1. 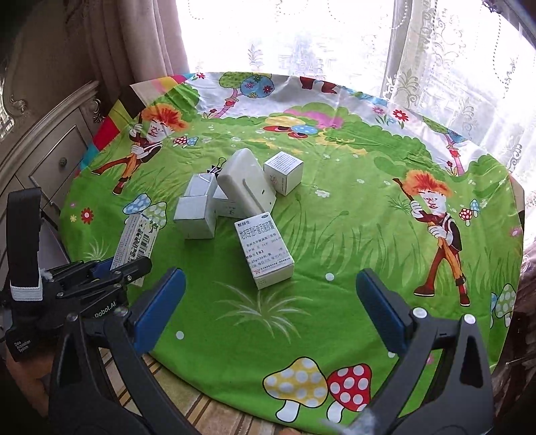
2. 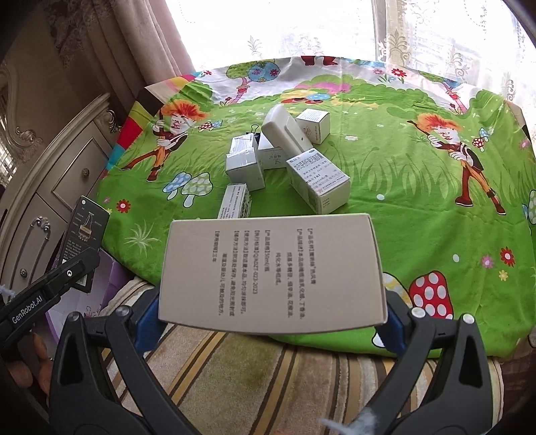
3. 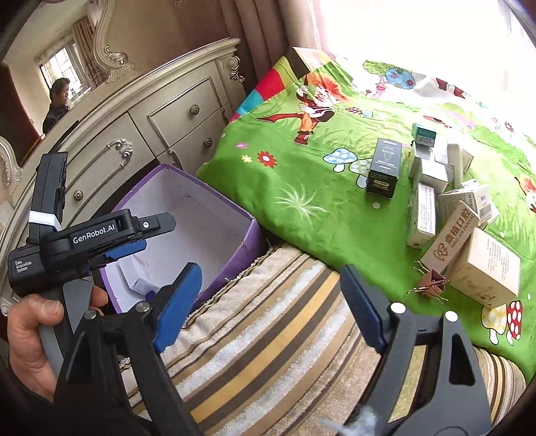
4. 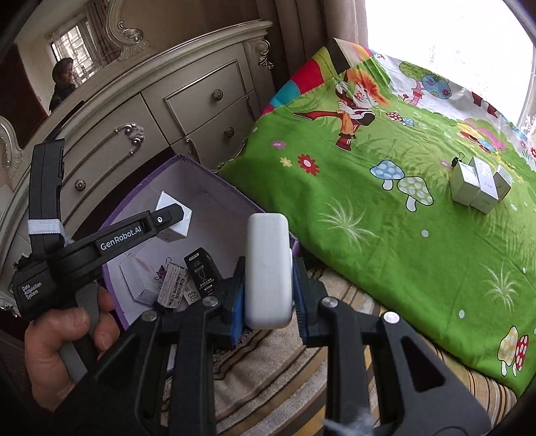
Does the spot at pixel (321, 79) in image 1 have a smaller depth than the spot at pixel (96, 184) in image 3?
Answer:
no
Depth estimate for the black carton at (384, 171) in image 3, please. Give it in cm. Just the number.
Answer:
21.9
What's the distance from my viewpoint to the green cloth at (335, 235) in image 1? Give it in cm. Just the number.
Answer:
24.8
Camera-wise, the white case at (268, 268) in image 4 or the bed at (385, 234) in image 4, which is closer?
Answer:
white case
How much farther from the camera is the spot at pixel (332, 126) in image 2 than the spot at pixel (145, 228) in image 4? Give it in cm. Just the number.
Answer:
20.5
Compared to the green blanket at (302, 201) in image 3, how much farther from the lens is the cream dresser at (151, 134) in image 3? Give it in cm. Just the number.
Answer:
15.0
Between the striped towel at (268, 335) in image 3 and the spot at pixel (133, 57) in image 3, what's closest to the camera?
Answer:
striped towel at (268, 335) in image 3
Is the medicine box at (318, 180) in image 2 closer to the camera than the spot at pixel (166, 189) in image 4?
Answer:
yes
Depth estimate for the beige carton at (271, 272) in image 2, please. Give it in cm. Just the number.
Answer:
7.8
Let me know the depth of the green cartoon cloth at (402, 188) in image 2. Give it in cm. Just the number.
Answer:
22.2
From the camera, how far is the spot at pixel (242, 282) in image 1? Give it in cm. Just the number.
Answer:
21.5
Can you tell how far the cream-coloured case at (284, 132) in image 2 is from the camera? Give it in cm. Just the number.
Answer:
24.4
